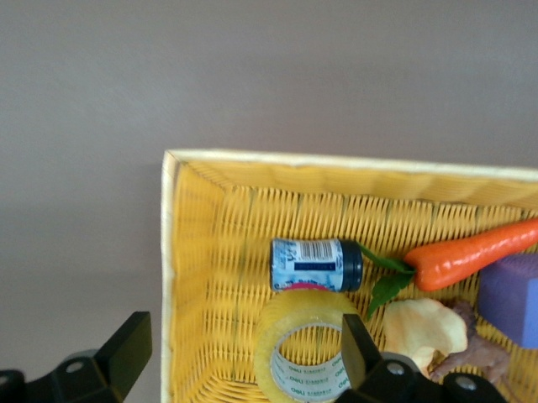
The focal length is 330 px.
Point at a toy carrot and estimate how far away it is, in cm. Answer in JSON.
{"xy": [471, 253], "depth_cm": 28.7}
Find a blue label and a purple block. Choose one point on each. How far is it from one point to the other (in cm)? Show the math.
Blue label: at (315, 264), depth ~ 27.7 cm
Purple block: at (513, 298), depth ~ 27.8 cm
Difference in the image plane ~ 17.4 cm
Depth difference = 27.8 - 27.7 = 0.1 cm
Straight-line distance = sqrt(difference in the image plane**2 + depth difference**2) = sqrt(17.4**2 + 0.1**2) = 17.4 cm
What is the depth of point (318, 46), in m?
0.29
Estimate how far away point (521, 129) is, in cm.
30.3
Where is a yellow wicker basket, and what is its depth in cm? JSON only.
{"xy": [197, 252], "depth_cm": 29.9}
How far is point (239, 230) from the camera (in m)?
0.32
